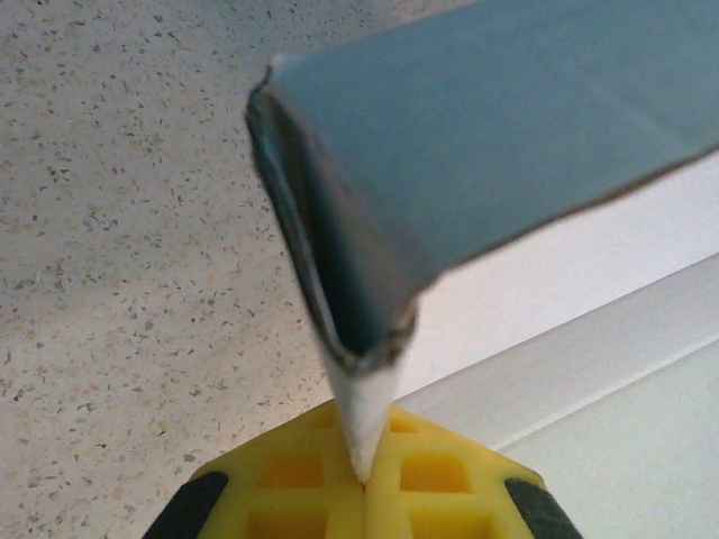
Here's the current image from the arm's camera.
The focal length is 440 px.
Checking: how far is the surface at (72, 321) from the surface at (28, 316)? 14 mm
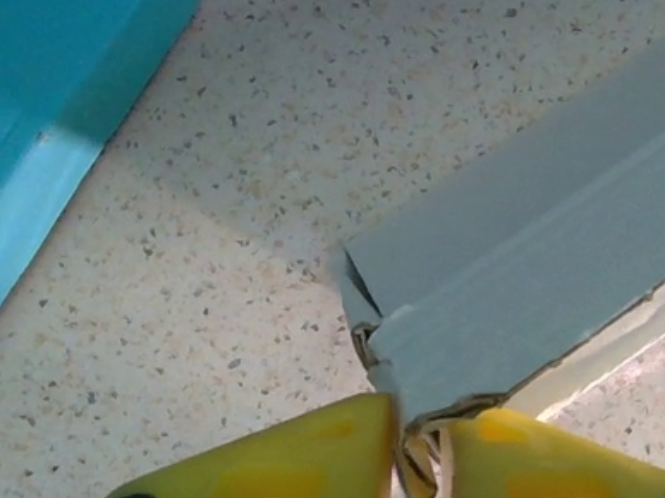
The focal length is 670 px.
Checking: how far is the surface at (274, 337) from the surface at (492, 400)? 154 mm
